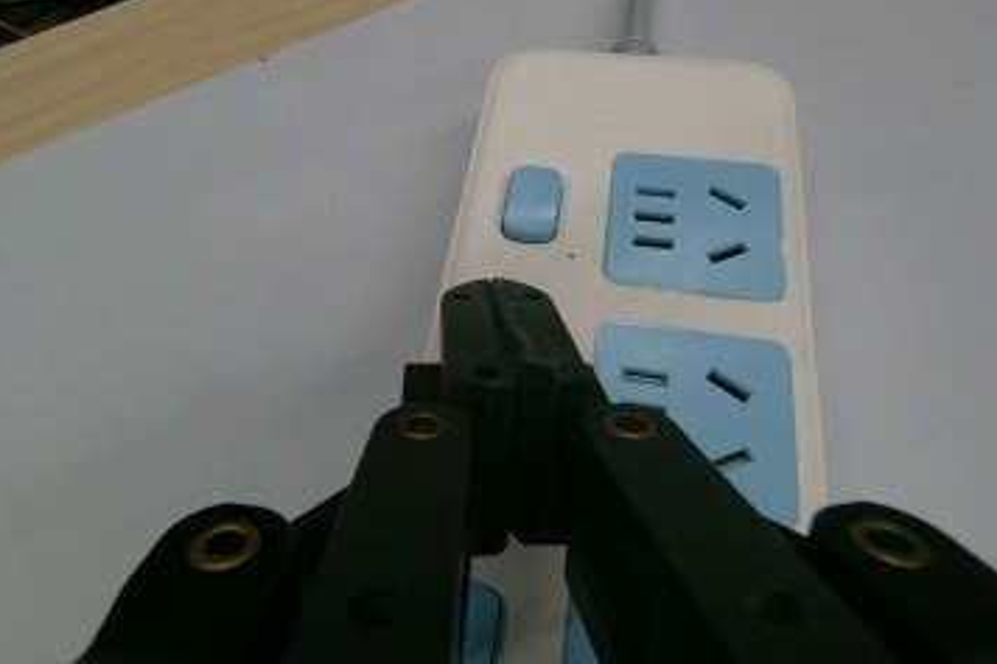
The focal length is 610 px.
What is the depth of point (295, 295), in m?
0.161
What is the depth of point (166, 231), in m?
0.176
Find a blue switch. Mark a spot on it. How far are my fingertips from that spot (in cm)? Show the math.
Where the fingertips would meet: at (502, 338), depth: about 11.2 cm
Blue switch: at (533, 203), depth: about 12.9 cm
Forward = object depth - fingertip depth = 12.9 - 11.2 = 1.7 cm
Right of the fingertips: about 0.8 cm
Down from the fingertips: about -2.8 cm
Total distance = sqrt(forward^2 + right^2 + down^2) = sqrt(1.7^2 + 0.8^2 + (-2.8)^2) = 3.4 cm
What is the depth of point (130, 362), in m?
0.157
